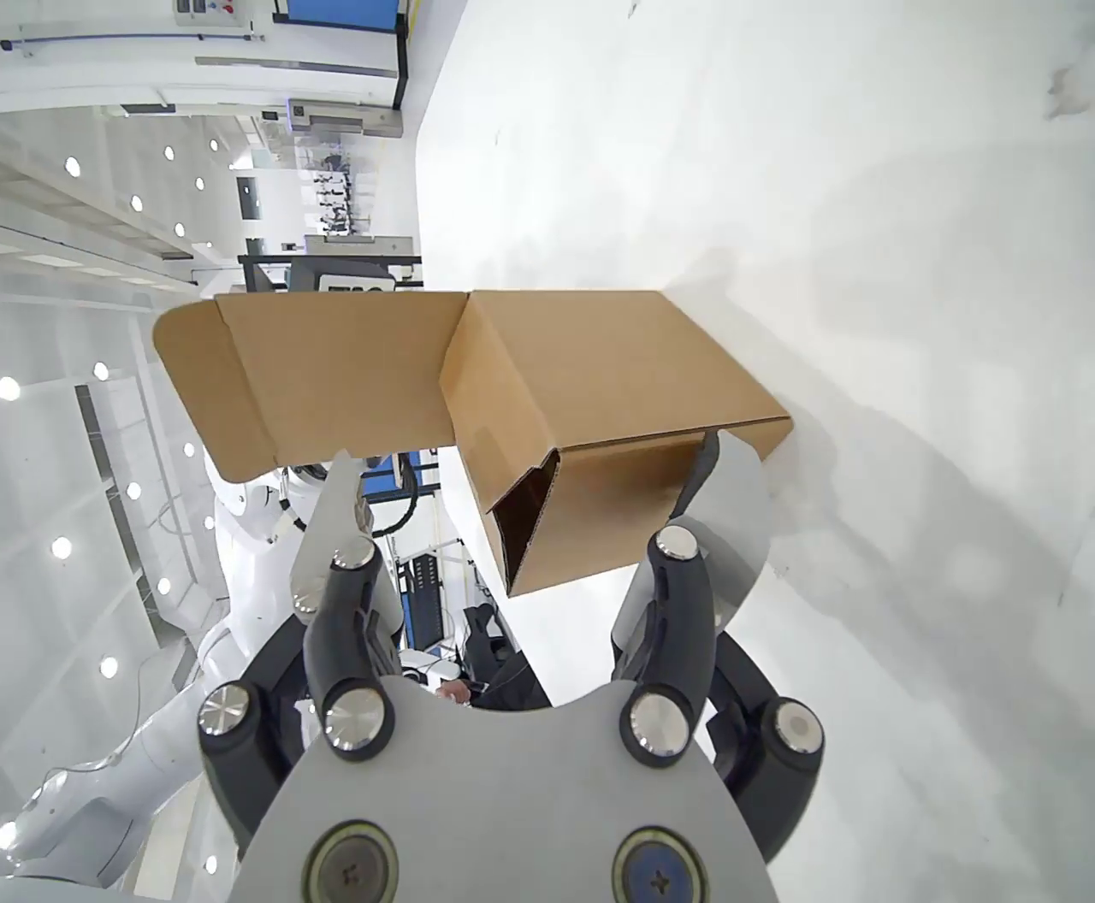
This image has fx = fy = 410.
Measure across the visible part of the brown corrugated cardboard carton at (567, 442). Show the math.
Physical size ≈ 20.0 cm
Edges: (205, 442), (778, 442)
Size in pixels = 778 - 205 = 573 px
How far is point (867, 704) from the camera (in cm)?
10.3
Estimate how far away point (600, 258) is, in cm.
20.7
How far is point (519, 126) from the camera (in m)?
0.276
